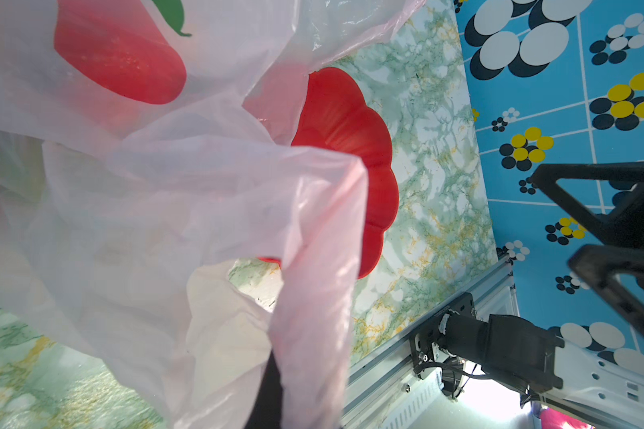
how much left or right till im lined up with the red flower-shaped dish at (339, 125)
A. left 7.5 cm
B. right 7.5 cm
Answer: B
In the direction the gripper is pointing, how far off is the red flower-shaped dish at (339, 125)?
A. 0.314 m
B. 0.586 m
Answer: A
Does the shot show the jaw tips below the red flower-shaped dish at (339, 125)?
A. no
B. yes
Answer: B
